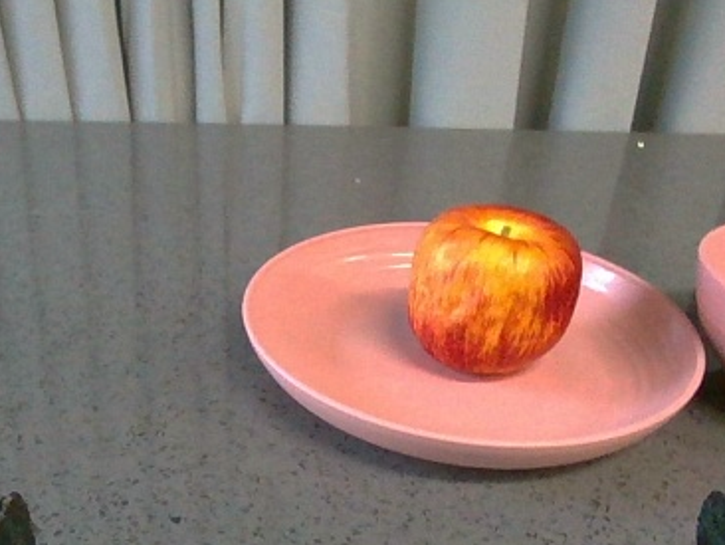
From this vantage point, how far off is point [181, 316]? -> I'd estimate 0.39 meters.
From this vantage point, how far off is point [720, 286]? -> I'd estimate 0.32 meters.
From this vantage point, how far off is point [92, 254]? -> I'd estimate 0.45 meters.
From this vantage point, how far off is point [205, 492]? -> I'd estimate 0.27 meters.
From this vantage point, how far off is point [523, 284]? -> I'd estimate 0.31 meters.
From this vantage point, how far off is point [48, 92]? -> I'd estimate 0.69 meters.
